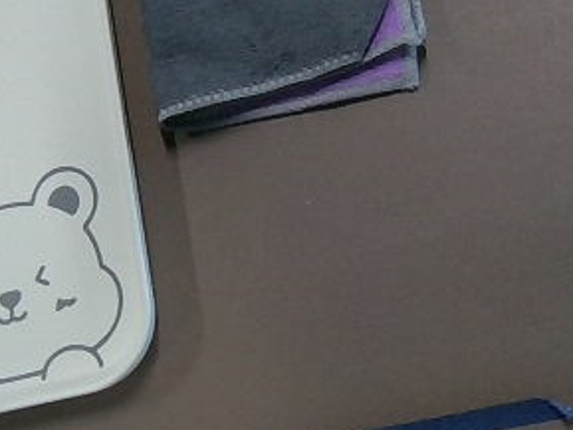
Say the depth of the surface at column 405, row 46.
40.4 centimetres.
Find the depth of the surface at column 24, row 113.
46.0 centimetres.
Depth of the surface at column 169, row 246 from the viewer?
42.3 centimetres.
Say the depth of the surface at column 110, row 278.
42.6 centimetres.
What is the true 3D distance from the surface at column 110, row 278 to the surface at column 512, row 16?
21.4 centimetres.
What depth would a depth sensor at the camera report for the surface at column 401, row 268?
39.0 centimetres.
